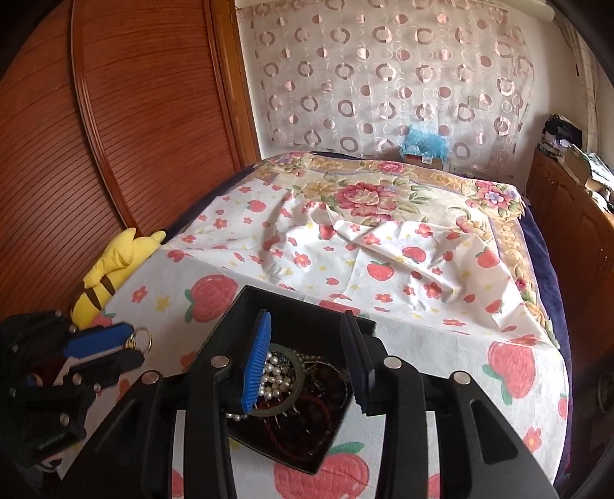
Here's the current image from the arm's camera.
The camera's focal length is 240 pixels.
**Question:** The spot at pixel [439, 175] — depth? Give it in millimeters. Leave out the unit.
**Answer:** 1002

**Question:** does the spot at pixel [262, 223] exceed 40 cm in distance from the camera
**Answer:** Yes.

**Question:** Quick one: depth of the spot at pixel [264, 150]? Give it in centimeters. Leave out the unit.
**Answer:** 215.1

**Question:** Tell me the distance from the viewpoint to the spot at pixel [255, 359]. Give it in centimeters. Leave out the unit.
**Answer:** 8.6

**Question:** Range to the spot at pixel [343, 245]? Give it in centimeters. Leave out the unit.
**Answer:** 74.0

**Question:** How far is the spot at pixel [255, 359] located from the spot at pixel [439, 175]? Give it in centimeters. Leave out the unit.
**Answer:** 123.7

